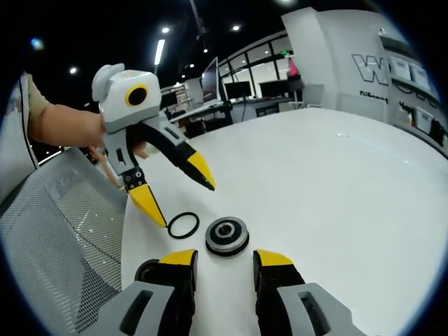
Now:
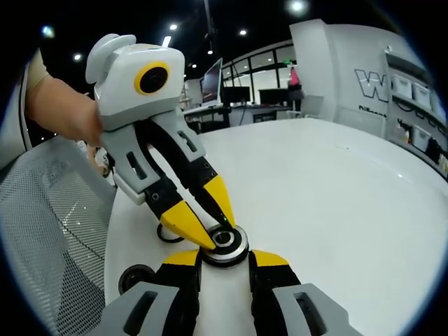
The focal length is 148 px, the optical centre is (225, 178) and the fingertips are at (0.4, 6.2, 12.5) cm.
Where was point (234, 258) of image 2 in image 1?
[235, 247]
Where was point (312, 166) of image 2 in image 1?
[313, 157]
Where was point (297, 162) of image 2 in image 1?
[298, 154]
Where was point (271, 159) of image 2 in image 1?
[272, 153]
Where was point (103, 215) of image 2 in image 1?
[115, 221]
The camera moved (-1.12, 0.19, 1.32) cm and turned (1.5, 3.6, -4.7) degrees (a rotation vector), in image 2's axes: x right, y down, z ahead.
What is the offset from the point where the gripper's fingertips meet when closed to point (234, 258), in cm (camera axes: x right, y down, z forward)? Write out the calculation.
Same point in image 1: (235, 247)
Lens distortion: significant, but it mostly cancels in the depth
Corrected for the turn = (235, 247) rotated by (-1.5, -3.6, 4.7) degrees = (220, 252)
Disparity in x = 220 − 234 = -14 px
Pixels from centre = 220 − 225 = -5 px
Depth = (focal length × move right − pixels from centre × move ahead) ÷ disparity = (148 × (-1.12) − (-5) × 1.32) ÷ (-14) = (-165.76 − (-6.6)) ÷ (-14) = -159.16 ÷ (-14) = 11.4 cm
Right of the camera ≈ 0.7 cm
Down from the camera ≈ 6.9 cm
Offset = (right, down, depth) − fingertips = (0.7, 6.9, 11.4) − (0.4, 6.2, 12.5) = (0.3, 0.7, -1.1) cm
Between the fingers? yes
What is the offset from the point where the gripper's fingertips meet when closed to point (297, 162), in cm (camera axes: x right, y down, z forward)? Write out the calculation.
Same point in image 1: (298, 154)
Lens distortion: small
Corrected for the turn = (298, 154) rotated by (-1.5, -3.6, 4.7) degrees = (288, 164)
Disparity in x = 288 − 297 = -9 px, too small to triangulate
Estimated depth ≈ 27.7 cm
Right of the camera ≈ 14.8 cm
Down from the camera ≈ -3.3 cm
Offset = (right, down, depth) − fingertips = (14.8, -3.3, 27.7) − (0.4, 6.2, 12.5) = (14.4, -9.5, 15.2) cm
Between the fingers? no
